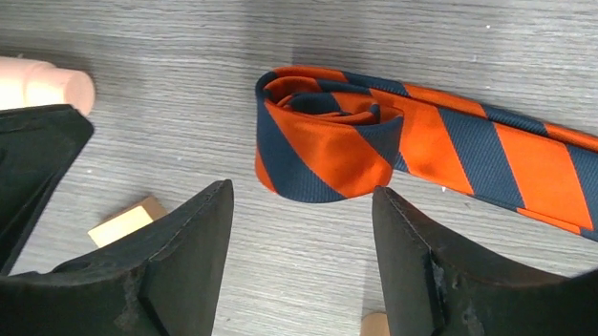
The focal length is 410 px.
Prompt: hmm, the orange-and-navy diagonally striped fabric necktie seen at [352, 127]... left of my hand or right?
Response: Right, no doubt.

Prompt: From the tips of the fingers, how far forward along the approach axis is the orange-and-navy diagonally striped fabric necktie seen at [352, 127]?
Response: Approx. 2.2cm.

